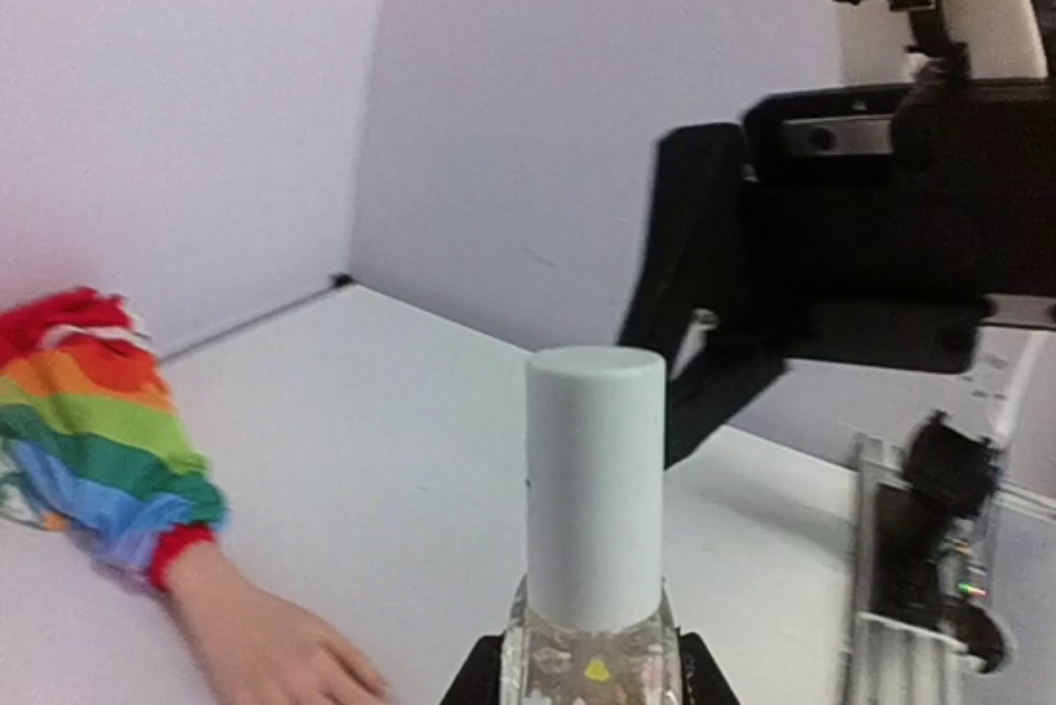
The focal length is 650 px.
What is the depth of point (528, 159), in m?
0.77
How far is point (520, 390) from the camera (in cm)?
71.7
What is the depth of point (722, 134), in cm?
13.8
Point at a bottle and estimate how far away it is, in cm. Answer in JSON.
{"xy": [592, 684], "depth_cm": 7.2}
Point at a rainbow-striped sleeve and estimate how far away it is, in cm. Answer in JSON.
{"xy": [100, 459], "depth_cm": 35.5}
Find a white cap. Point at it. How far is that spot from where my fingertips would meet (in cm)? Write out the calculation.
Where the fingertips would meet: pixel (596, 657), depth ~ 9.4 cm
White cap: pixel (596, 398), depth ~ 7.1 cm
Forward = object depth - fingertip depth = 7.1 - 9.4 = -2.3 cm
Right of the fingertips ~ 0.0 cm
Down from the fingertips ~ -4.4 cm
Total distance = sqrt(forward**2 + right**2 + down**2) = sqrt((-2.3)**2 + 0.0**2 + (-4.4)**2) = 5.0 cm
